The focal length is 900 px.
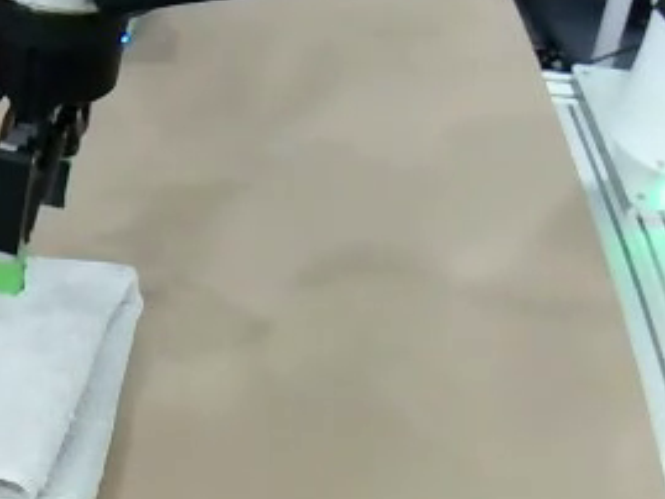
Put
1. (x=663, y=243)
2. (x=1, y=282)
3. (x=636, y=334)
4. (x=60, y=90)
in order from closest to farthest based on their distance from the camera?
(x=60, y=90)
(x=1, y=282)
(x=636, y=334)
(x=663, y=243)

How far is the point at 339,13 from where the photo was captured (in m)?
0.827

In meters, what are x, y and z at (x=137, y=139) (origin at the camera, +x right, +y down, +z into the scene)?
(-0.147, -0.086, 0.674)

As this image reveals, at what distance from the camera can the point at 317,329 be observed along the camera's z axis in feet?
1.829

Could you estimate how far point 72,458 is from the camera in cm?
47.6

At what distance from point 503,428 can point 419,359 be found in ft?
0.222

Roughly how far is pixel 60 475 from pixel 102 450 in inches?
1.09

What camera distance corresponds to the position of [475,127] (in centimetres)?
72.1

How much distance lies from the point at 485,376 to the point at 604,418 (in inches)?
3.11

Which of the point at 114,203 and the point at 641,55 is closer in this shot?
the point at 114,203

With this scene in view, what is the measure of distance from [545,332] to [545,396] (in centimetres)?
5.2

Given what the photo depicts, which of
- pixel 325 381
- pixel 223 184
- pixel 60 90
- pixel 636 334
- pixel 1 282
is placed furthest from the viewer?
pixel 636 334

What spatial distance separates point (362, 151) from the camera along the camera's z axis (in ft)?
2.245

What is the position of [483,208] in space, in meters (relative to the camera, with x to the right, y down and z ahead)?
(0.111, -0.031, 0.651)

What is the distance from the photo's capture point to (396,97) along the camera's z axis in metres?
0.738

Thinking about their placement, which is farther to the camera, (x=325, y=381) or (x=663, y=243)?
(x=663, y=243)

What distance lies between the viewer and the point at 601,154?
36.99 inches

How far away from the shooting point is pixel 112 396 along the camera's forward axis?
1.663 ft

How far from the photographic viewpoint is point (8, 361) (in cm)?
50.7

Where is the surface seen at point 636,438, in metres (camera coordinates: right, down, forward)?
(0.189, 0.109, 0.523)

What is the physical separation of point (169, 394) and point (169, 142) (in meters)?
0.235

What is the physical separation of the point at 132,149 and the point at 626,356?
386mm

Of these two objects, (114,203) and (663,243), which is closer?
(114,203)
